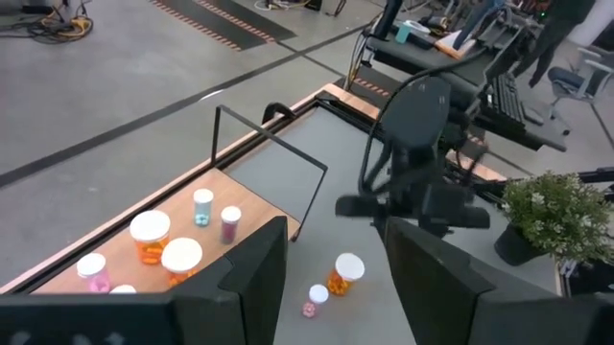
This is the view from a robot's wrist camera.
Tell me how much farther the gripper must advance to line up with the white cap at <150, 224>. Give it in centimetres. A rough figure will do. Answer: Around 23 cm to go.
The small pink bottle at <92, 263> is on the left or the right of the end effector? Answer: Left, that's it.
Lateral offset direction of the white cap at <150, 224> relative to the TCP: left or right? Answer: It's left for the white cap at <150, 224>.
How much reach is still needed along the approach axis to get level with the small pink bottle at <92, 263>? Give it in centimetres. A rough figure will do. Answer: Around 19 cm forward.
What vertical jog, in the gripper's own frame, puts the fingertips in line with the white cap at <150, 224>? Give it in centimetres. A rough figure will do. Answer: Move 13 cm down.
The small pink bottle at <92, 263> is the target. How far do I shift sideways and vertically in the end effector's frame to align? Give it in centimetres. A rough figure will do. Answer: It's 25 cm left and 15 cm down.
